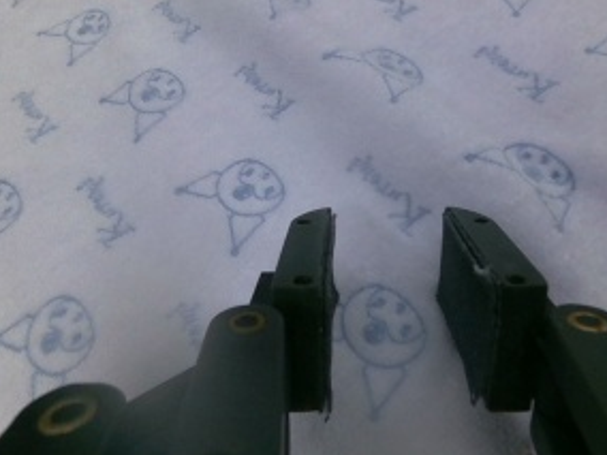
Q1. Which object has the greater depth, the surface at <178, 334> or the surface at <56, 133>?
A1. the surface at <56, 133>

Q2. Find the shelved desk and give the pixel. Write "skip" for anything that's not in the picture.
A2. skip

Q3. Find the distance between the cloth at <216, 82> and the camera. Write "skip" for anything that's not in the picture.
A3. ~16.4 cm

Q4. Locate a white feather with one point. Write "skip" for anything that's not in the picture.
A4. skip

